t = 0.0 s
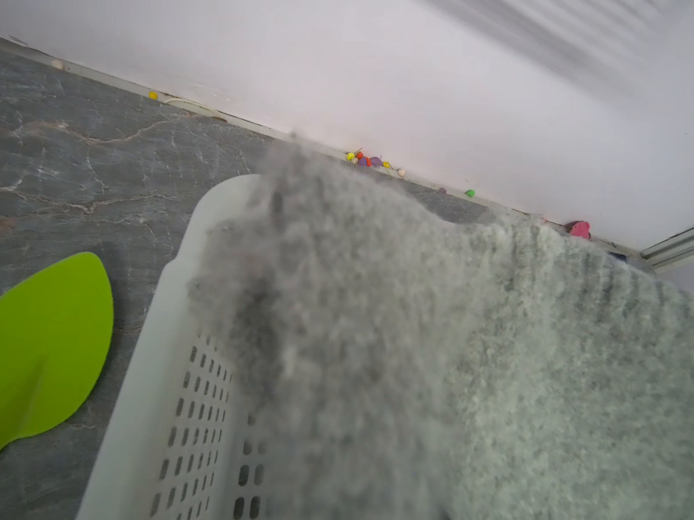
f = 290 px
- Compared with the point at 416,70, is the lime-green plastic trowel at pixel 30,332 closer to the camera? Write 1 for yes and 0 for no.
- 1
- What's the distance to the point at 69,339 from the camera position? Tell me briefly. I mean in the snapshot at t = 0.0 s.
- I'd estimate 0.192m.
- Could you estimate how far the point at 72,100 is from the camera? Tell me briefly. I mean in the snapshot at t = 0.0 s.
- 0.269m.
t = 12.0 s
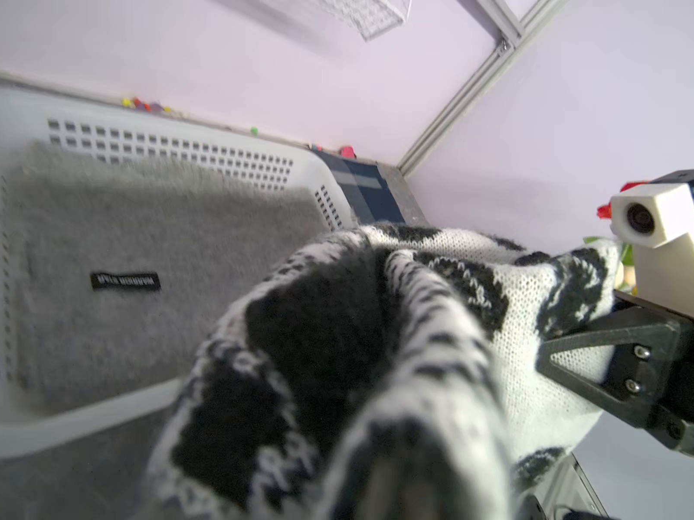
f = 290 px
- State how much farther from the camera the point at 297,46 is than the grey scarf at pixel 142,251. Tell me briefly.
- by 0.221m
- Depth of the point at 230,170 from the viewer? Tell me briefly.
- Estimated at 0.367m.
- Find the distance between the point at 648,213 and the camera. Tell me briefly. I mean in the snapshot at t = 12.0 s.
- Maybe 0.154m.
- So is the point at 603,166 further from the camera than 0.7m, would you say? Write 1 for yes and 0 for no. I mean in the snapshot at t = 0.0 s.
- 0
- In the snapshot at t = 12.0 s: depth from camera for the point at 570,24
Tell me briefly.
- The depth is 0.570m.
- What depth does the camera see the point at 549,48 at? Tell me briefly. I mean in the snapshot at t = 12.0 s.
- Roughly 0.598m.
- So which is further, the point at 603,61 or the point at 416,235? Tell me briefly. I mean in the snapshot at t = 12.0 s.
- the point at 603,61
